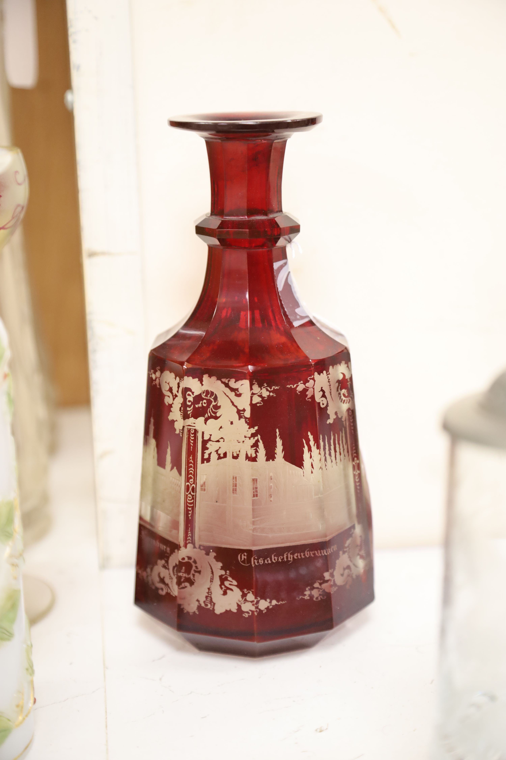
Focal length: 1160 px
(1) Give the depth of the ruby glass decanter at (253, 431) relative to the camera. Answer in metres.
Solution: The z-distance from the camera to the ruby glass decanter at (253, 431) is 0.508 metres.
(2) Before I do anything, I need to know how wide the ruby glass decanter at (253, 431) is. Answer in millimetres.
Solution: From the image, the width of the ruby glass decanter at (253, 431) is estimated at 93 millimetres.
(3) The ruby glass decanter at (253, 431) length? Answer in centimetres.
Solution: Tip to tip, the ruby glass decanter at (253, 431) measures about 24.0 centimetres.
